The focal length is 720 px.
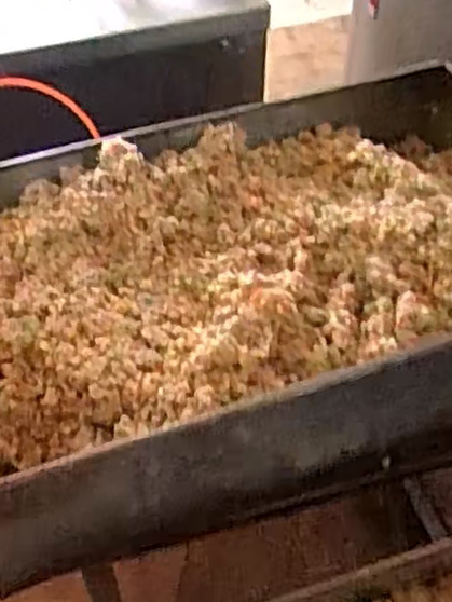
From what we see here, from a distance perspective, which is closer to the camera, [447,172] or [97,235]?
[97,235]

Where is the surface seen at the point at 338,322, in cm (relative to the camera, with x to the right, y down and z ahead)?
(11.2, 2.3, 73.1)

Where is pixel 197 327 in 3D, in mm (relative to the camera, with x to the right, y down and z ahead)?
(-29, 28, 722)

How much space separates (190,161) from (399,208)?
0.826 feet

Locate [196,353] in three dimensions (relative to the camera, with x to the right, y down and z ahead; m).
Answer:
(-0.028, 0.051, 0.686)

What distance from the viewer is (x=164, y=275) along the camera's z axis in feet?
2.54

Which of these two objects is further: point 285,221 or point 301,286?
point 285,221

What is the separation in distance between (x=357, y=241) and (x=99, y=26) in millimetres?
617

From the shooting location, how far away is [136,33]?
1.10 metres

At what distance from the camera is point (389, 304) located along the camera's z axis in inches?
29.85

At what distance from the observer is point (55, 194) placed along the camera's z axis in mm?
838

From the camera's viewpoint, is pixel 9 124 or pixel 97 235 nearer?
pixel 97 235

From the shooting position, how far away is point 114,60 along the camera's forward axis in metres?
1.12

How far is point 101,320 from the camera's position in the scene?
0.72m

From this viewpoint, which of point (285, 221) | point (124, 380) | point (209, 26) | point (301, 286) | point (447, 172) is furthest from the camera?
point (209, 26)

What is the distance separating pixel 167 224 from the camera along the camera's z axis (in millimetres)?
809

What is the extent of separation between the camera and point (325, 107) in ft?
3.26

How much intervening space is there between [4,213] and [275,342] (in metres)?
0.36

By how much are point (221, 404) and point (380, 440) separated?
0.785 ft

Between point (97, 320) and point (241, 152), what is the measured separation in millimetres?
317

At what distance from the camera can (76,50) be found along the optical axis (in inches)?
43.33

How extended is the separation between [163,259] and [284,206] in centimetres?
16.6

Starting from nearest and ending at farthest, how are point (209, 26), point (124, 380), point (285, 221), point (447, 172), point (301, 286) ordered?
point (124, 380), point (301, 286), point (285, 221), point (447, 172), point (209, 26)
